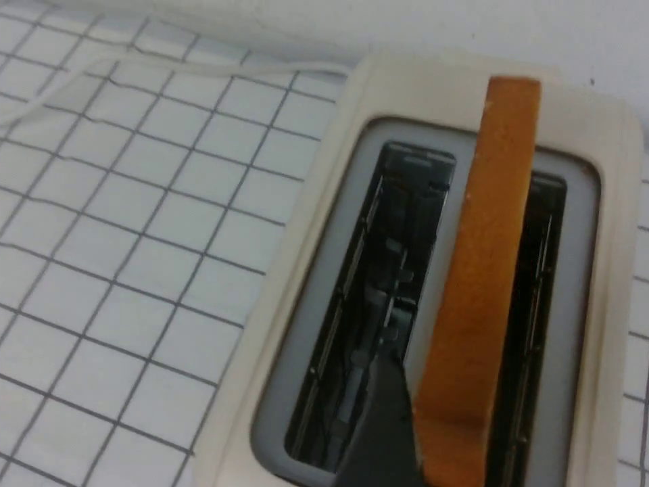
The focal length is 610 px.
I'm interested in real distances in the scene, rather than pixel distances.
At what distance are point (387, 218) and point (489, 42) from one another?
248 millimetres

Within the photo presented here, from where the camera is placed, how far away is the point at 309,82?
501 mm

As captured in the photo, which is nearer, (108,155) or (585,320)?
(585,320)

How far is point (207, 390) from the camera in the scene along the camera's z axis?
1.204 ft

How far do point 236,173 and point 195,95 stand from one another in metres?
0.09

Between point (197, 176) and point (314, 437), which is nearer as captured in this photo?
point (314, 437)

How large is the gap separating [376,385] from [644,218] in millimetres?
383

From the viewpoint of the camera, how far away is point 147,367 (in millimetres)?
376

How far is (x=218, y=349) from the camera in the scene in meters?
0.38

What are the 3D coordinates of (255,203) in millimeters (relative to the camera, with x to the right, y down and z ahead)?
(-50, -29, 440)

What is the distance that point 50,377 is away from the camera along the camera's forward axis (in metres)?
0.38

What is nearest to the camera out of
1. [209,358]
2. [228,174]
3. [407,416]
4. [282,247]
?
[407,416]

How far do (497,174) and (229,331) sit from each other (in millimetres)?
238

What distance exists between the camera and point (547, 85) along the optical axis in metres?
0.26

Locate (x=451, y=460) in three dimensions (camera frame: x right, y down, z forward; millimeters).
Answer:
(31, 52, 149)

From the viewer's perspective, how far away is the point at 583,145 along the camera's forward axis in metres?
0.24

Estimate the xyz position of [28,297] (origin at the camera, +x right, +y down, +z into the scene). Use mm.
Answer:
(-199, 36, 406)

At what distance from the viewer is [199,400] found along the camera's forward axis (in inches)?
14.34

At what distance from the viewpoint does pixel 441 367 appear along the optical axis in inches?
6.30

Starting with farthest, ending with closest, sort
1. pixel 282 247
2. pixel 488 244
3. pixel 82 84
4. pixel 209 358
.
pixel 82 84, pixel 209 358, pixel 282 247, pixel 488 244

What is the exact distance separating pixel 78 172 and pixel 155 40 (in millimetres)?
150

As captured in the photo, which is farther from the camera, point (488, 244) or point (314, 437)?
point (314, 437)

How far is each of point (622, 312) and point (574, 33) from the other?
0.914ft
